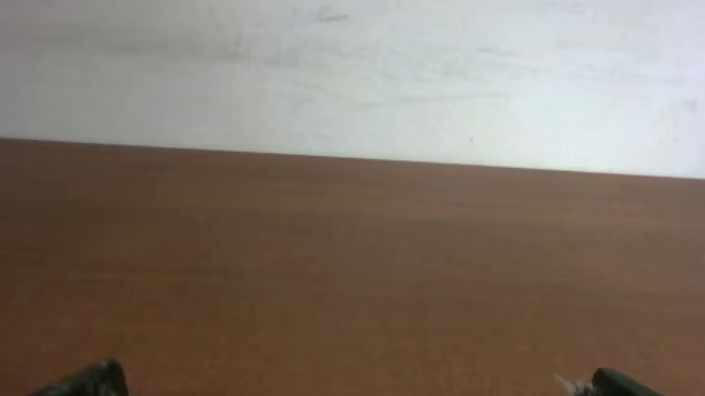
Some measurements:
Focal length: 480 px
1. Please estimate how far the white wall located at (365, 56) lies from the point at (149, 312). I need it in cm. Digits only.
37
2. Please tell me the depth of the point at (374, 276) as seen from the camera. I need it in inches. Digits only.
16
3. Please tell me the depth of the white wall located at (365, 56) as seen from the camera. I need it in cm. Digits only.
57
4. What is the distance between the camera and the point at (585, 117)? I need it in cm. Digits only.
59
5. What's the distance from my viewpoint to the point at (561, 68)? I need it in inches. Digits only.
22
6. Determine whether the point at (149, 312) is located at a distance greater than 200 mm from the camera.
yes
